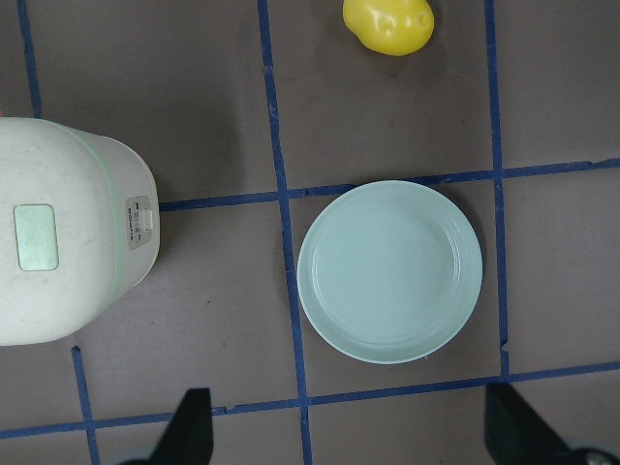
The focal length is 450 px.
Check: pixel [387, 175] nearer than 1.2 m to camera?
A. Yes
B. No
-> A. Yes
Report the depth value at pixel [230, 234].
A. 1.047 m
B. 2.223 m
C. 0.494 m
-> C. 0.494 m
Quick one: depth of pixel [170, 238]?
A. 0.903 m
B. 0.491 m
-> B. 0.491 m
